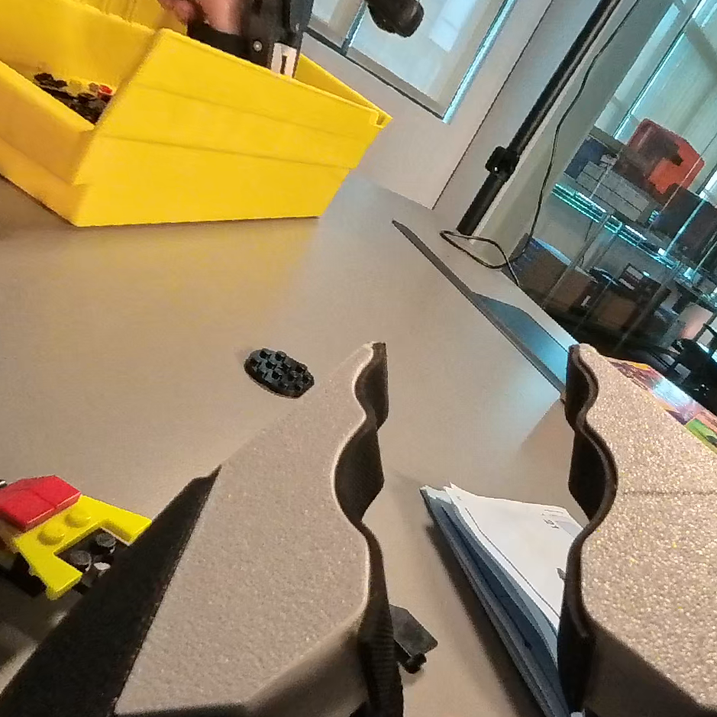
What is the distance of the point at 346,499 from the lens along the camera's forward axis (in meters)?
0.095

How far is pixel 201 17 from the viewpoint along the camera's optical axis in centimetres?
46.4

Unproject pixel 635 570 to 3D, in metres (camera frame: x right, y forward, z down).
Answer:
(0.035, 0.071, 0.027)

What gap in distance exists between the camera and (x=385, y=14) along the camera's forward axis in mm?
444

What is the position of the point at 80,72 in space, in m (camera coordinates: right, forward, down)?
(-0.199, 0.537, -0.212)

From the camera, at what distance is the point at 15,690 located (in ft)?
0.234

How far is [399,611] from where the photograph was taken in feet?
0.644

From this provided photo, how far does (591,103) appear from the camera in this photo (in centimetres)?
339.6

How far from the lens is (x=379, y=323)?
0.426m

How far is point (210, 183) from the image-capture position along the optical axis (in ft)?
1.273

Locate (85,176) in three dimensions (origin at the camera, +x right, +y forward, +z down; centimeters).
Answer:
(-11.4, 30.9, -7.7)

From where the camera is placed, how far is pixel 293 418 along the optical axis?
111mm
